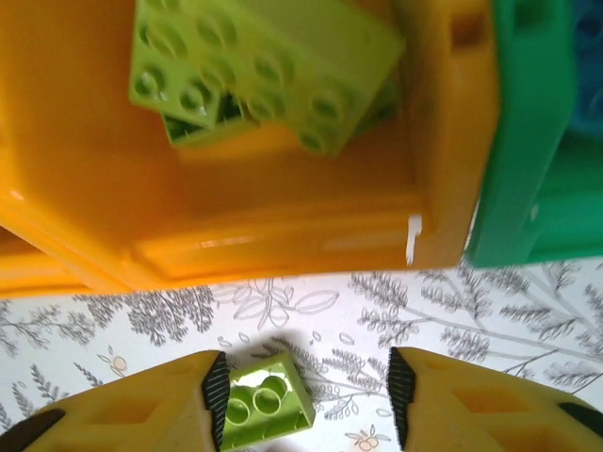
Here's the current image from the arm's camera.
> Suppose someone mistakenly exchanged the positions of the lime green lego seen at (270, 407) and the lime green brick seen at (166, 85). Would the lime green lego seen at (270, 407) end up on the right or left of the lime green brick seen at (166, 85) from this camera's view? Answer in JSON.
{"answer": "left"}
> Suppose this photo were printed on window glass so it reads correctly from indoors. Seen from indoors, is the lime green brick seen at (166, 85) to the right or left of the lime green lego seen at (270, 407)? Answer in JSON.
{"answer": "left"}
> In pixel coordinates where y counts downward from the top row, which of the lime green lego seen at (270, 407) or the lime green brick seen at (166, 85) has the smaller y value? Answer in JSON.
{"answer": "the lime green brick"}
